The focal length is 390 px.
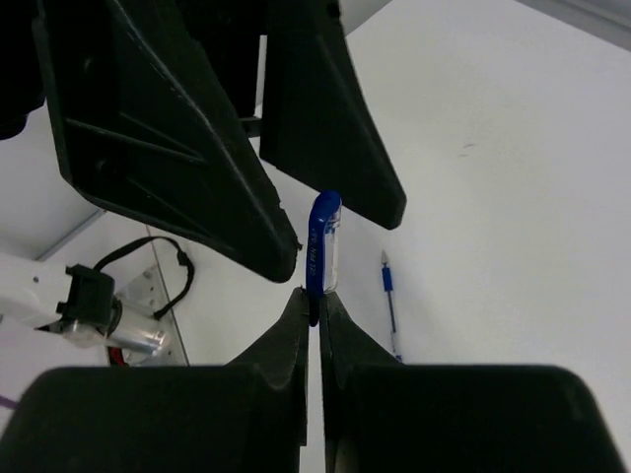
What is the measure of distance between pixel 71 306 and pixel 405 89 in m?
0.54

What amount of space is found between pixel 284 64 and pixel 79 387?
0.448 feet

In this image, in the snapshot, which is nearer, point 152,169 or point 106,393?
point 106,393

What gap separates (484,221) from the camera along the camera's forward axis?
45.5 cm

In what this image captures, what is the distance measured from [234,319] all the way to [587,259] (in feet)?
1.40

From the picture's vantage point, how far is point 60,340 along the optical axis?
0.65 metres

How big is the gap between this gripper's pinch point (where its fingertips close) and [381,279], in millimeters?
336

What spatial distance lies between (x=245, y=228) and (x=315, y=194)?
0.47 m

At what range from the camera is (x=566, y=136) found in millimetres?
460

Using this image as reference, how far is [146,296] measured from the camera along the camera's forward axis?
2.000ft

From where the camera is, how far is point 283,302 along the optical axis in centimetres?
51.6

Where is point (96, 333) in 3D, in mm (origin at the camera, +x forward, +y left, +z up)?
(478, 282, -115)

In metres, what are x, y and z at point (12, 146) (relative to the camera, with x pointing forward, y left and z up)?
(0.660, 0.534, 0.164)

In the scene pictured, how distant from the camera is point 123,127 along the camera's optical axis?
11.6cm

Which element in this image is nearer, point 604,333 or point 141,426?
point 141,426

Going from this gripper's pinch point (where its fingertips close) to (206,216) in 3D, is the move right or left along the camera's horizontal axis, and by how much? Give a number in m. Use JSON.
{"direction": "left", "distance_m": 0.030}

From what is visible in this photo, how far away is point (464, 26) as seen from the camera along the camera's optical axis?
1.970ft

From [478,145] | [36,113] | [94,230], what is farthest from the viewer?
[94,230]

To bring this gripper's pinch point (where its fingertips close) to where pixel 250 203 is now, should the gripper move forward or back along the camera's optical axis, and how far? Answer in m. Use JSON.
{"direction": "back", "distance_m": 0.053}

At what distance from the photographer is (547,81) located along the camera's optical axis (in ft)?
1.65

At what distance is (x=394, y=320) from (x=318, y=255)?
1.139 ft

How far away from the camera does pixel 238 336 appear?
0.52 meters

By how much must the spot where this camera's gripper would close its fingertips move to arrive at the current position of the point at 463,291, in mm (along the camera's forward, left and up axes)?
(282, -160, -34)

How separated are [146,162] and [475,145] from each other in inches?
18.54

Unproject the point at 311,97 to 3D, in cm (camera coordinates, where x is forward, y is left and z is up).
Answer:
(14.1, 0.4, 5.3)

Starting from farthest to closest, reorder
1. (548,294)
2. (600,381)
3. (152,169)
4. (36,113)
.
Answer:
(36,113), (548,294), (600,381), (152,169)

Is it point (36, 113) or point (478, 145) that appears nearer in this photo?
point (478, 145)
